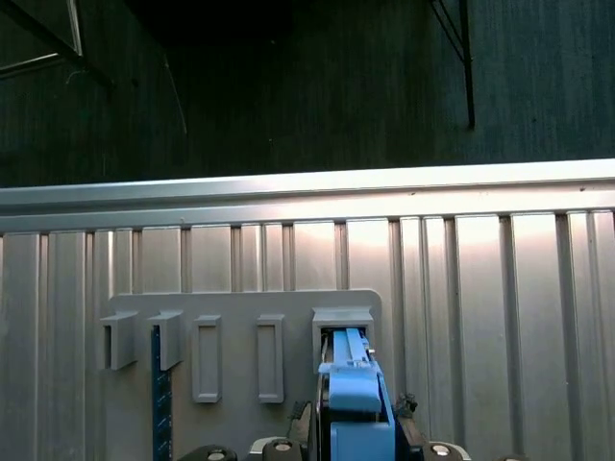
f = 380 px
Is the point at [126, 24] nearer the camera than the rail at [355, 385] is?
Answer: no
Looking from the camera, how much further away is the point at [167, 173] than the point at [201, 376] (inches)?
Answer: 33.2 in
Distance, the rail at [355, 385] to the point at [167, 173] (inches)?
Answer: 42.9 in
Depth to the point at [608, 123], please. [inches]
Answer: 40.2 in
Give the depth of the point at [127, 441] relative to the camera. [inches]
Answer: 10.9 in
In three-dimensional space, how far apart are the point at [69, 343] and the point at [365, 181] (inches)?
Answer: 10.1 in
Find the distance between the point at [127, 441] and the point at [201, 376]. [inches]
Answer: 3.0 in
